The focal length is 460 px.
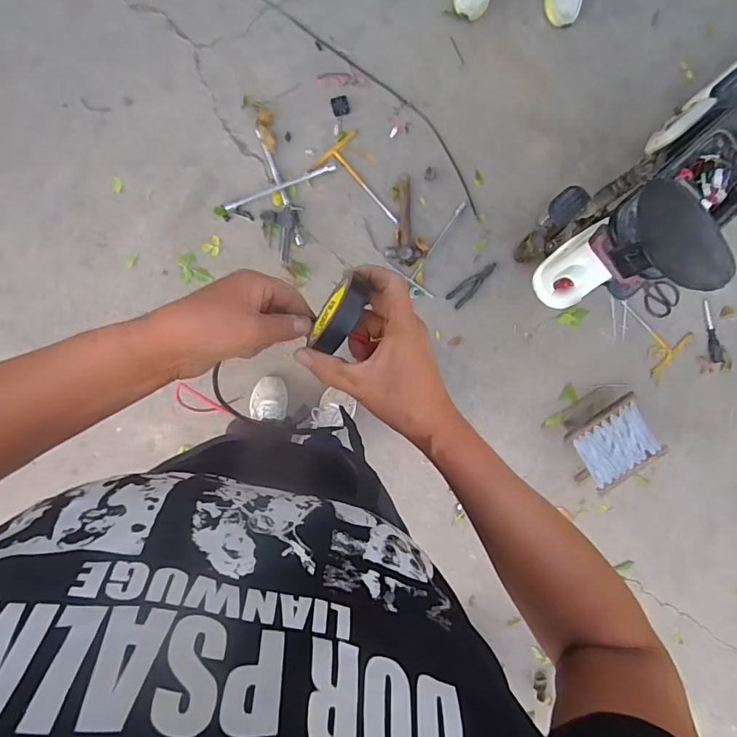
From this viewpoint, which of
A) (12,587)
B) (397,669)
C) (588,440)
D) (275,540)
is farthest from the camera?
(588,440)

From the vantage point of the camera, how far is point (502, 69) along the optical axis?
53.52 inches

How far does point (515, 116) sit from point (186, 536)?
1.501 meters

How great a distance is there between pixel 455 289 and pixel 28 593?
1311 mm

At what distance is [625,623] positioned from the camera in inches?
13.23

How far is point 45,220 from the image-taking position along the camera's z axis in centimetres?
130.2

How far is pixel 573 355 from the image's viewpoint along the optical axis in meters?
1.438

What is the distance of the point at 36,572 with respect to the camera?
0.183 metres

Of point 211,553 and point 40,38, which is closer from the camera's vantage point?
point 211,553

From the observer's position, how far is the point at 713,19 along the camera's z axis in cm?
133.7

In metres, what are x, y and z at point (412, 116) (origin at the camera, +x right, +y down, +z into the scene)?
(0.129, -0.738, 1.356)

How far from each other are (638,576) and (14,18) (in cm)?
250.9

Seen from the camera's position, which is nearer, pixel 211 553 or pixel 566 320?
pixel 211 553

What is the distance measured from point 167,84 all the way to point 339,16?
54.2cm

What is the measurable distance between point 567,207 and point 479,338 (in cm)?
42.8

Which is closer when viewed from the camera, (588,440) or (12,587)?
(12,587)

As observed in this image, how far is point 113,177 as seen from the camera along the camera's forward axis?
1.303 metres

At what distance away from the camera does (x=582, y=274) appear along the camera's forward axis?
3.425ft

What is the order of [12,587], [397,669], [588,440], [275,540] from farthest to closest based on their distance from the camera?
[588,440]
[275,540]
[397,669]
[12,587]

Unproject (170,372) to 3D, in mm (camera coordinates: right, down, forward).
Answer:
(-142, 3, 333)

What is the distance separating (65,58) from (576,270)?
1.511m

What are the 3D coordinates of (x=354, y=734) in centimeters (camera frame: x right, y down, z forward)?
(-0.5, 13.3, 16.8)

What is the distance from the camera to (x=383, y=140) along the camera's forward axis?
4.555 feet
